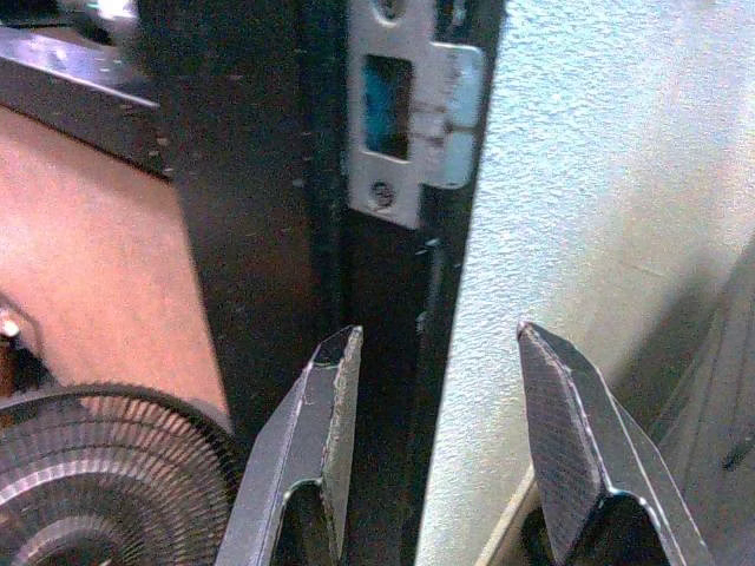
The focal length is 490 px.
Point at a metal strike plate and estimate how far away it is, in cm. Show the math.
Position in the image: (415, 87)
Endpoints: (349, 114), (479, 114)
Size in pixels = 479 - 349 = 130 px
Physical size ≈ 3.6 cm
Depth = focal length · physical size / size in pixels = 490 · 3.6 / 130 = 13.6 cm
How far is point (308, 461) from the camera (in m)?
0.070
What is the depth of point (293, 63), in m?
0.127
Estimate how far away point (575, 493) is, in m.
0.072
